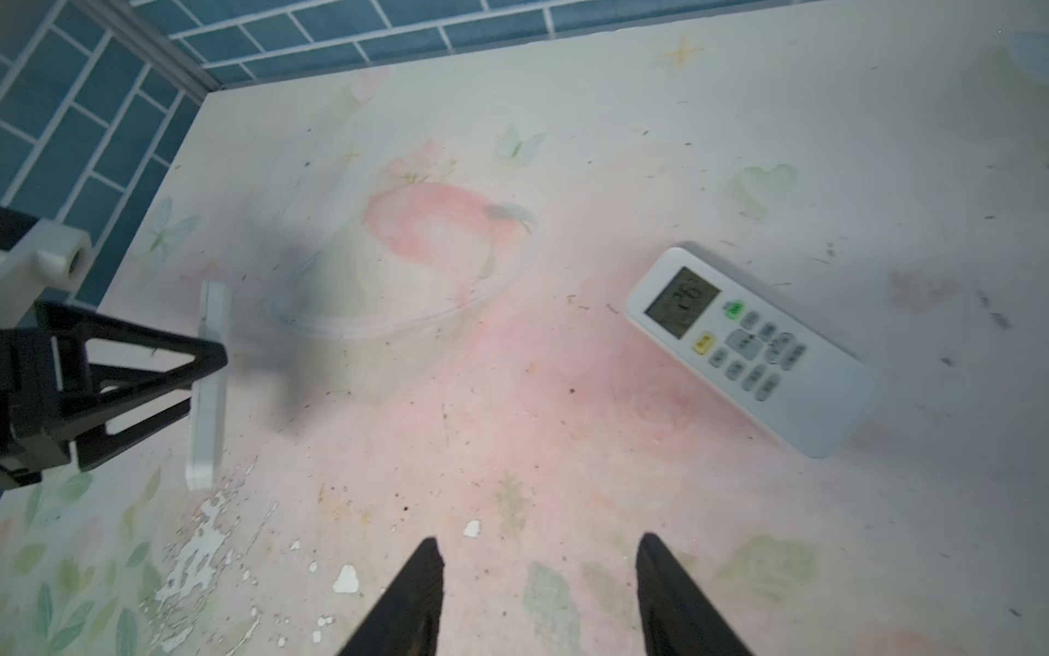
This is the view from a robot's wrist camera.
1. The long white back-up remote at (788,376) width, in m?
Approx. 0.056 m.
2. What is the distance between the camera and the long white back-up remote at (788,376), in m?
Approx. 0.198 m.
